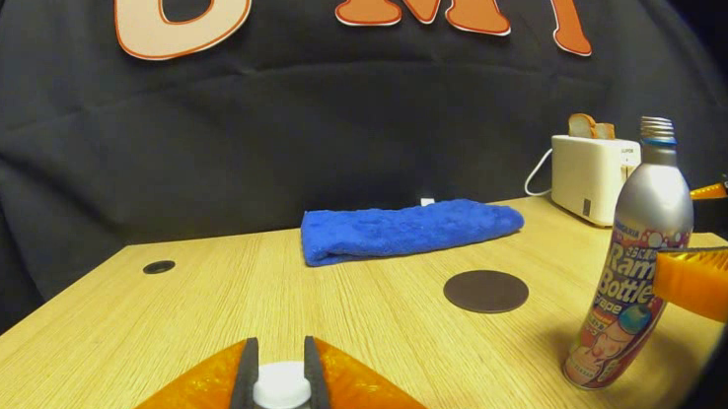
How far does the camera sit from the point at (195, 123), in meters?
The point at (195, 123) sits about 0.48 meters away.
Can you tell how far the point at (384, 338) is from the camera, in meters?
Estimated at 0.26 meters.
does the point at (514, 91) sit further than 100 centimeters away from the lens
nope
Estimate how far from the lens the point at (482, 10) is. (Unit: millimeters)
Its depth is about 478 millimeters.
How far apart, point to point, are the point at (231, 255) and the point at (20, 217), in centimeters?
Roughly 49 centimeters in a straight line.
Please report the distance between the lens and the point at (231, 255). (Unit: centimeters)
The depth is 47 centimeters.
